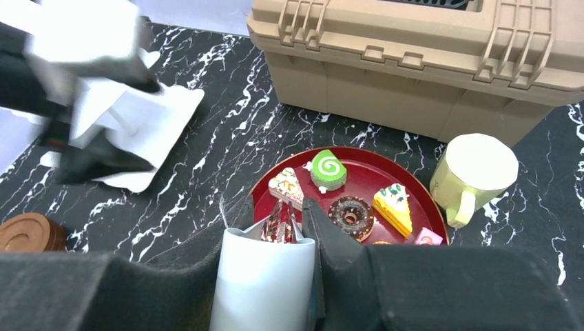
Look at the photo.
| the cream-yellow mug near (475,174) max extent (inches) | 4.4 |
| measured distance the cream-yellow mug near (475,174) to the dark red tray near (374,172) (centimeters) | 16.1 |
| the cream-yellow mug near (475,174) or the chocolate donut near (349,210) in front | cream-yellow mug |
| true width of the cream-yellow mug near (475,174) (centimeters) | 8.0 |
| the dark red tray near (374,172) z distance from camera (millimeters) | 496 |
